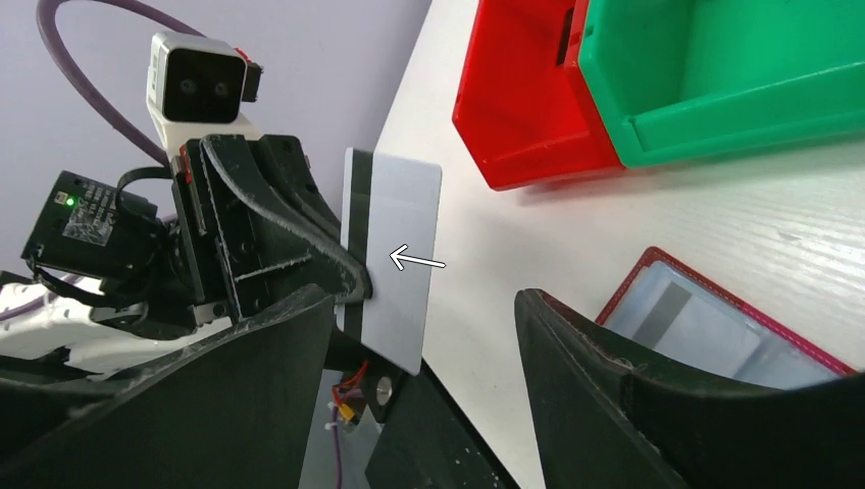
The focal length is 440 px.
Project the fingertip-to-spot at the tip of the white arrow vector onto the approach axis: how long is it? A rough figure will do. approx. 29 mm
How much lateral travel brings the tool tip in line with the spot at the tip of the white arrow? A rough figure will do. left: 12 mm
